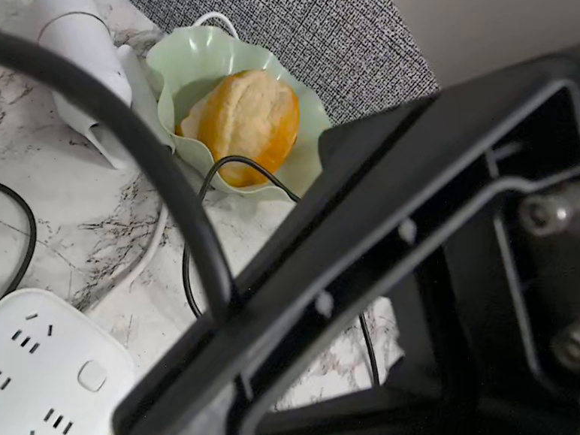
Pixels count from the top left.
From this vantage point, how far off is the dish near column 185, row 67, in centimeters? Just the number.
Answer:
51.2
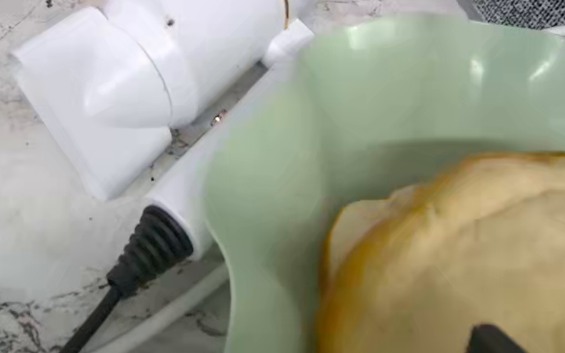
From this vantage point, how far off is the green plate near column 383, row 88, in centimeters? Just the number.
Answer:
22.4
